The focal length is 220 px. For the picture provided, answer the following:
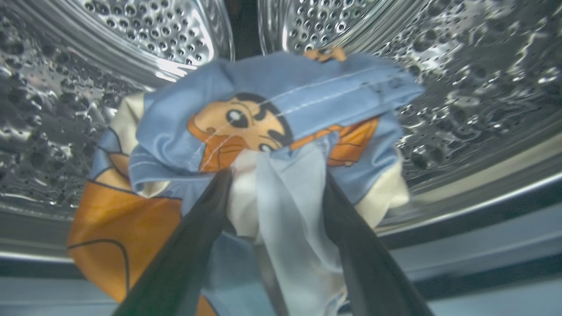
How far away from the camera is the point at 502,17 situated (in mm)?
215
